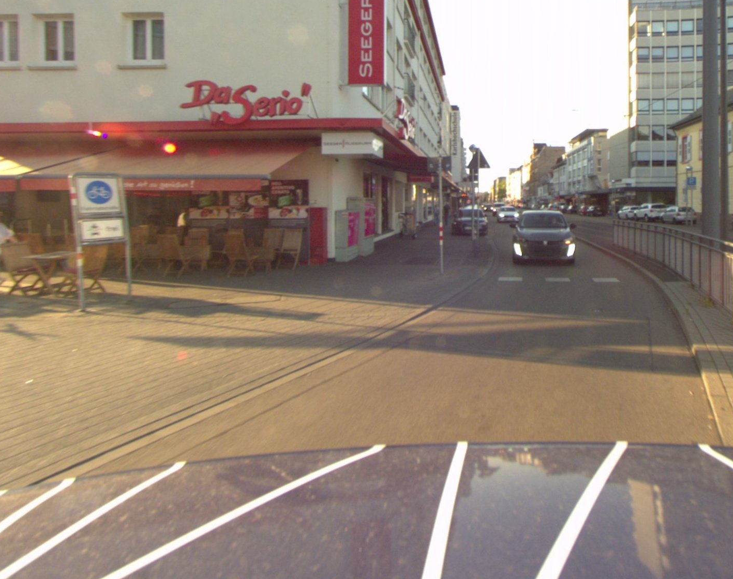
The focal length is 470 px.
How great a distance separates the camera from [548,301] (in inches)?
323

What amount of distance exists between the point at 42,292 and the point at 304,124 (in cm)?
634

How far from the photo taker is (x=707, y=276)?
6.12m

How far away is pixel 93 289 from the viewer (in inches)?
393

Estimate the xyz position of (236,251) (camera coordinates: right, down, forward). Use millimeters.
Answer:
(-2653, -888, 10838)

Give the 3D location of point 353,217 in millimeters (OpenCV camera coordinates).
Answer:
(-283, -1998, 13186)

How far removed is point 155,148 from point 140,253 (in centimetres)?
277

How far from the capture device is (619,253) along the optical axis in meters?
14.1

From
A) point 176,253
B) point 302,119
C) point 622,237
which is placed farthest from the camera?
point 622,237

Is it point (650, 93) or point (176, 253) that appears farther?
point (650, 93)

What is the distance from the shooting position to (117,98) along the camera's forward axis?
1341 cm

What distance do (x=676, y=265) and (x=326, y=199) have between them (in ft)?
27.9

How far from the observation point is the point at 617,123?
55811 mm

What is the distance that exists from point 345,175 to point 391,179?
7.22m

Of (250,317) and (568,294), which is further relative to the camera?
(568,294)

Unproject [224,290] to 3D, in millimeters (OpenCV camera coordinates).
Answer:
(-2735, -73, 10416)

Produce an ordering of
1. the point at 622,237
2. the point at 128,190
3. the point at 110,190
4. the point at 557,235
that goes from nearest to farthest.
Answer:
the point at 110,190, the point at 128,190, the point at 557,235, the point at 622,237

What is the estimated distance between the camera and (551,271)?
1197 cm

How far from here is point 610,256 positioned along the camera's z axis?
13479 mm

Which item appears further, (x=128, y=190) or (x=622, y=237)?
(x=622, y=237)

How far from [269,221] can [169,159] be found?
8.87 feet

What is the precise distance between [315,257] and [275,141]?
10.3 feet

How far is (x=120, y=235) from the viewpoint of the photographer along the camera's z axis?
868 centimetres
